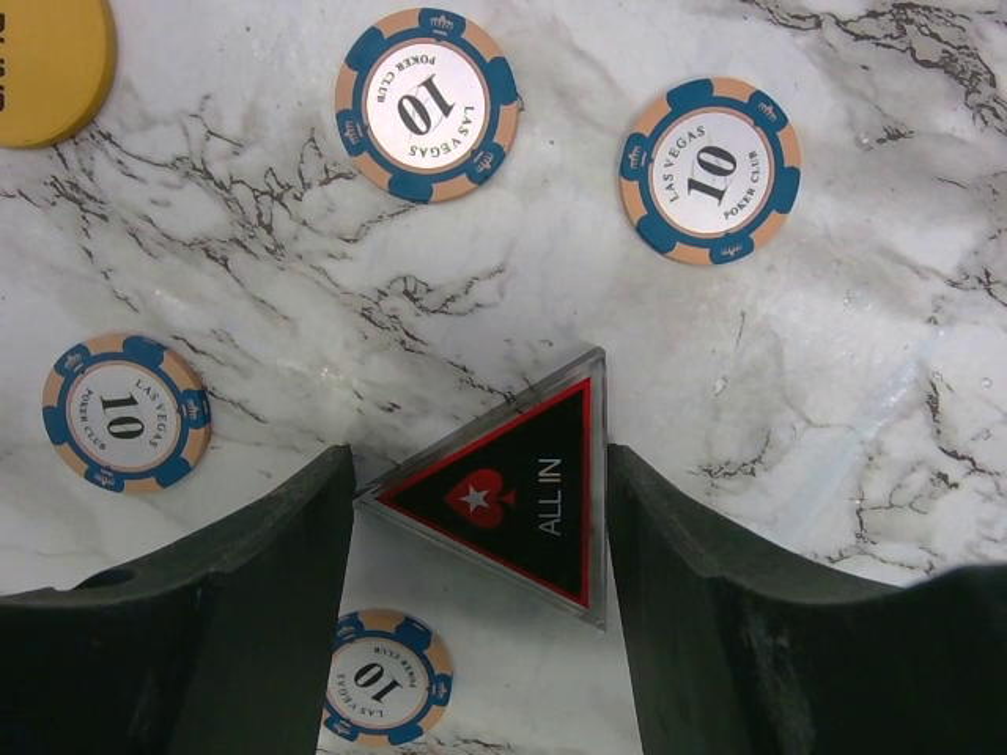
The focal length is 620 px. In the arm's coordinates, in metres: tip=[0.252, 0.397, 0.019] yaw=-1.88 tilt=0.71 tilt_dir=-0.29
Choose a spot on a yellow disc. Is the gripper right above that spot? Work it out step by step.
Yellow disc: pixel (38, 55)
Spot straight below the gripper: (482, 462)
Error right in the picture ≈ -0.095 m
Error up in the picture ≈ 0.093 m
Picture right, in the arm's axes = (cos(yaw), sin(yaw)) = (cos(-1.88), sin(-1.88)) = (-0.304, -0.953)
Picture up, in the arm's axes = (-sin(yaw), cos(yaw)) = (0.953, -0.304)
Move = error right × picture right + error up × picture up = -0.095 × (-0.304, -0.953) + 0.093 × (0.953, -0.304) = (0.118, 0.062) m
Target = tip + move = (0.252, 0.397) + (0.118, 0.062) = (0.370, 0.459) m
Length of the move = √(0.118² + 0.062²) = 0.133 m
Lined up (within 0.02 m)? 0.133 ≥ 0.02, so no
